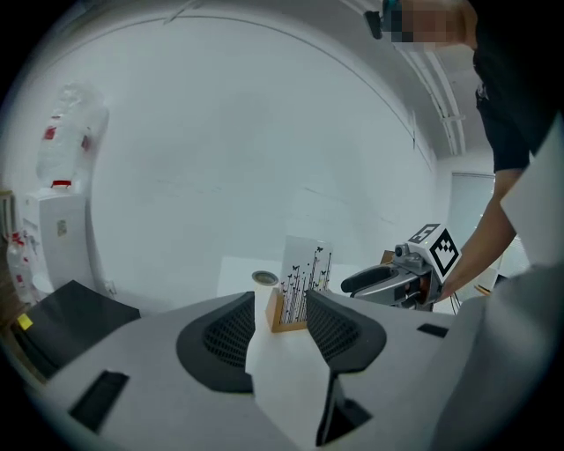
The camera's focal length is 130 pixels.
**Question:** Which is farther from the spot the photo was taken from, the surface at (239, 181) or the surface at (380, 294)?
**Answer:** The surface at (239, 181).

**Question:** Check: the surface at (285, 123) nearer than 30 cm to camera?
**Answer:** No.

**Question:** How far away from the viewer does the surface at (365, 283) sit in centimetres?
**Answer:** 21.9 cm.

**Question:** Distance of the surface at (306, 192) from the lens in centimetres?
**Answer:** 65.3 cm.

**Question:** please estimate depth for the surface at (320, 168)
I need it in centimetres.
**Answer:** 65.3 cm.

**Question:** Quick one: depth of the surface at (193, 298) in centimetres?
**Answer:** 55.5 cm.

